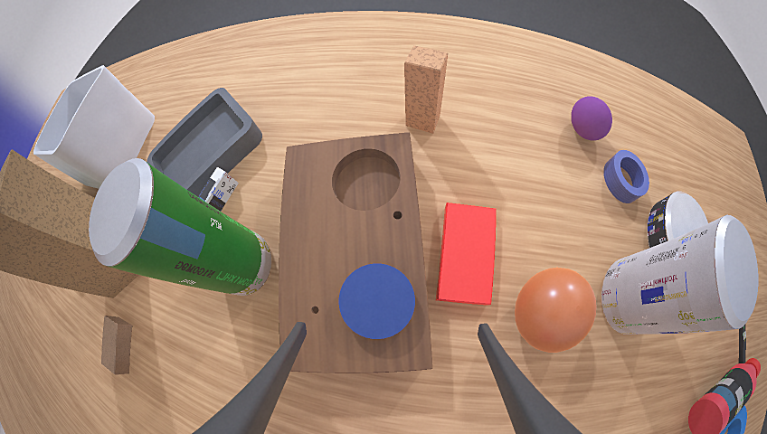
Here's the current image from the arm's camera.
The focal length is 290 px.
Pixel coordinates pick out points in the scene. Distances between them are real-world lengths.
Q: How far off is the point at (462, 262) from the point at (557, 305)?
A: about 2.8 inches
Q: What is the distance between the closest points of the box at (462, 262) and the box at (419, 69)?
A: about 2.7 inches
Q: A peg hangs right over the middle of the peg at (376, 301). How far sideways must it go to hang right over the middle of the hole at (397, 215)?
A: about 2.2 inches
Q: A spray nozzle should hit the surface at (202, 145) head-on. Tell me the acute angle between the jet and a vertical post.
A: about 0 degrees
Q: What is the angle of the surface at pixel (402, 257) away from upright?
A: about 90 degrees
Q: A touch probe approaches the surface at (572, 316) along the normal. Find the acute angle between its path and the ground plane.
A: about 79 degrees
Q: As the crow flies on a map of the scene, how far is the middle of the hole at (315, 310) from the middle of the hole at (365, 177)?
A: about 3.7 inches
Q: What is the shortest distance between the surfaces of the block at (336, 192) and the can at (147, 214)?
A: about 0.7 inches
